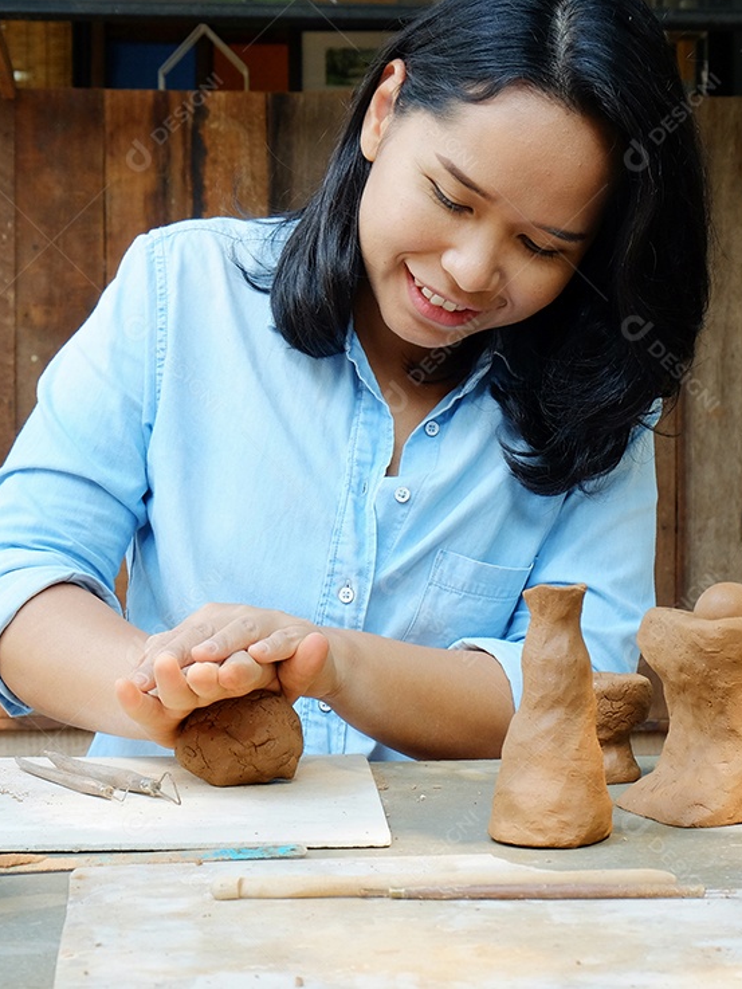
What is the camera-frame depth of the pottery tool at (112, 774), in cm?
117.5
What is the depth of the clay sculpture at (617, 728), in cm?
124.3
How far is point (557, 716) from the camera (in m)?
1.061
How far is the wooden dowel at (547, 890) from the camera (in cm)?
89.1
